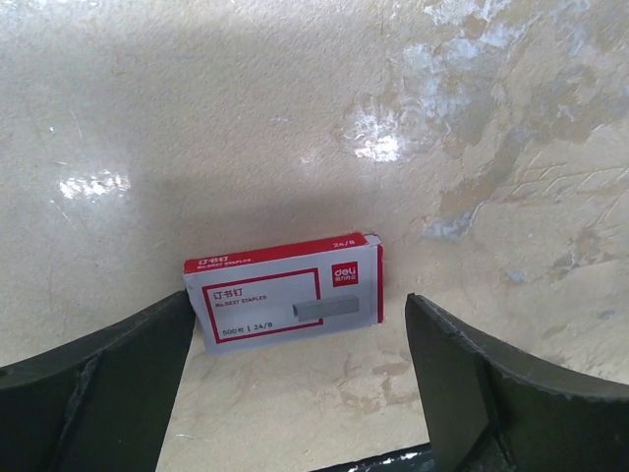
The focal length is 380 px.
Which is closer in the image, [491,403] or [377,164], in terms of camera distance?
[491,403]

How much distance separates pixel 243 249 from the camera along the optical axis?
5.74 inches

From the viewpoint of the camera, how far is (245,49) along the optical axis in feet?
0.381

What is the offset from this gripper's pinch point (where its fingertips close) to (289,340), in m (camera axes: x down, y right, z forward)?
(0.017, -0.005, 0.008)

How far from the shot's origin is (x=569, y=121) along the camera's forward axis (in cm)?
14.7

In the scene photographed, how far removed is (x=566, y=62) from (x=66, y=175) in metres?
0.176

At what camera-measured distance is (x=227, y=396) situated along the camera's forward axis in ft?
0.584

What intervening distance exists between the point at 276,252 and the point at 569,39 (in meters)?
0.128

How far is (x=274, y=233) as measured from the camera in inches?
5.72

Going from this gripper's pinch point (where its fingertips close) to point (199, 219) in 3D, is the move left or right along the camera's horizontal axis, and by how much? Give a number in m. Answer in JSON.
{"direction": "left", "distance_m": 0.036}

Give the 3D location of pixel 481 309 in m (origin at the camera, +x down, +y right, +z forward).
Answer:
(0.034, 0.077, 0.183)

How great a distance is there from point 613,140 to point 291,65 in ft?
0.438

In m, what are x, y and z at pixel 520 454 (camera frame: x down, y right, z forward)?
(0.038, 0.035, 0.067)

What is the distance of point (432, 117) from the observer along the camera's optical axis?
136mm

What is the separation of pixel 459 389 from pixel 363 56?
10.3 centimetres

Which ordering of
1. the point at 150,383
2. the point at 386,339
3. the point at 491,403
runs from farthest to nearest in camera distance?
the point at 386,339, the point at 150,383, the point at 491,403

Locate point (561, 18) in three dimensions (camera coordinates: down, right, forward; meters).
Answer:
(-0.075, 0.082, 0.129)

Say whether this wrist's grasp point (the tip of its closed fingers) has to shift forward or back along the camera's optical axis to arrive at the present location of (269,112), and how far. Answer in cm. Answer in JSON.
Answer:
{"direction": "back", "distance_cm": 2.3}

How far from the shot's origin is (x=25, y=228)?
12.8 cm

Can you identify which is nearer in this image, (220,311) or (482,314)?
(220,311)

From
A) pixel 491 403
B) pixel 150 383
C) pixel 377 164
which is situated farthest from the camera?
pixel 377 164

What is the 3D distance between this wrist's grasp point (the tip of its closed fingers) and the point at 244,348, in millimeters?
30

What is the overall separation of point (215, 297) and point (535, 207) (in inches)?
5.36

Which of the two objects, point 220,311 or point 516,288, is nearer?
point 220,311

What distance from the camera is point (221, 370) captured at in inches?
6.70

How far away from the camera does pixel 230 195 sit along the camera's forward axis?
0.445 feet
